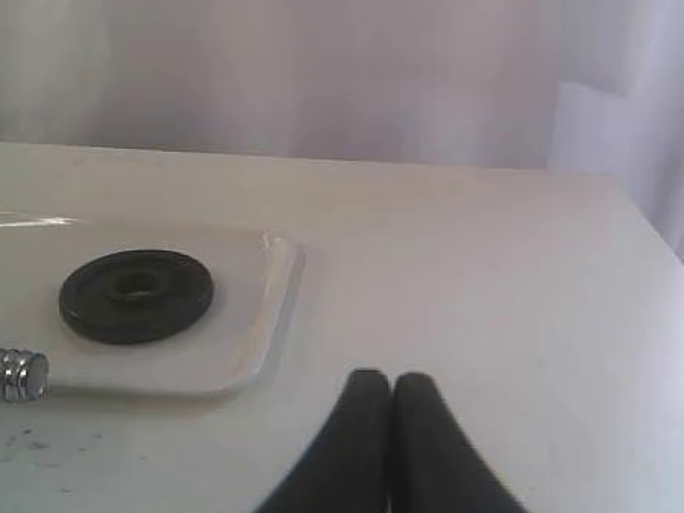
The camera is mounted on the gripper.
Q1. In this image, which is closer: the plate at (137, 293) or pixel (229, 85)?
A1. The plate at (137, 293)

